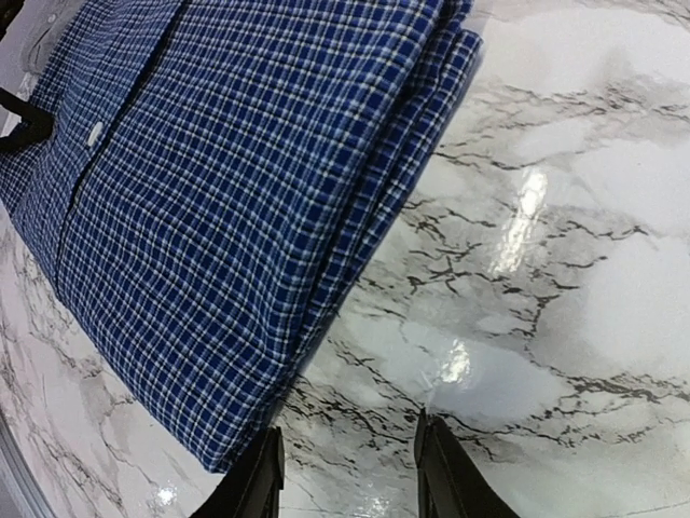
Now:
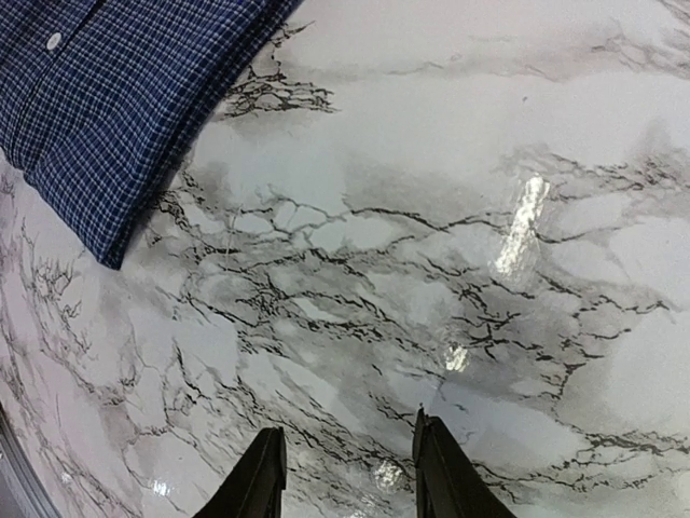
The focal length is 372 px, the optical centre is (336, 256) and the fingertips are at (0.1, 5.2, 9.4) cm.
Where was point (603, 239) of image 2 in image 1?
[566, 163]
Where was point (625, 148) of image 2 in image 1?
[583, 76]
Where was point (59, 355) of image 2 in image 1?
[46, 334]
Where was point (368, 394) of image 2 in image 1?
[327, 339]
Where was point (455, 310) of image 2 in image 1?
[412, 243]
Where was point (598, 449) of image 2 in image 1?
[584, 395]
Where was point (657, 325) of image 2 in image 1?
[636, 252]
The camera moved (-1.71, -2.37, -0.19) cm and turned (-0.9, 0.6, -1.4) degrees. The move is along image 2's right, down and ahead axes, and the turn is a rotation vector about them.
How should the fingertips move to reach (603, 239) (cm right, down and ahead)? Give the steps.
In image 1: (566, 163)
Lens distortion: too large to triangulate
Depth ≈ 10.4 cm
Right of the camera ≈ 9.1 cm
Down from the camera ≈ -0.6 cm
Offset = (right, down, depth) - fingertips = (9.1, -0.6, 10.4) - (0.1, 5.2, 9.4) = (9.0, -5.8, 1.0) cm
Is that point where the fingertips would close? no
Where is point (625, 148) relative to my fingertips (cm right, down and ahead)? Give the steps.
In image 1: (583, 76)
Lens distortion: too large to triangulate
Depth ≈ 10.2 cm
Right of the camera ≈ 10.5 cm
Down from the camera ≈ -3.9 cm
Offset = (right, down, depth) - fingertips = (10.5, -3.9, 10.2) - (0.1, 5.2, 9.4) = (10.4, -9.1, 0.8) cm
Is that point where the fingertips would close? no
